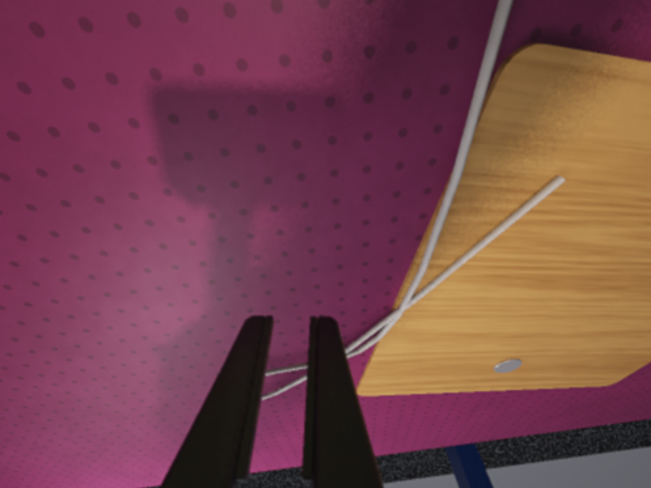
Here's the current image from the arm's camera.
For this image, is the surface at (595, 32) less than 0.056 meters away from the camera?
no
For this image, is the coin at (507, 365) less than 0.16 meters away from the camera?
no
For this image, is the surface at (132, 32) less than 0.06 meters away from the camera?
no
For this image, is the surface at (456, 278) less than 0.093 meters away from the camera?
no
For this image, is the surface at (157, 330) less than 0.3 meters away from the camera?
yes
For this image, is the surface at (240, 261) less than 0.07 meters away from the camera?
no
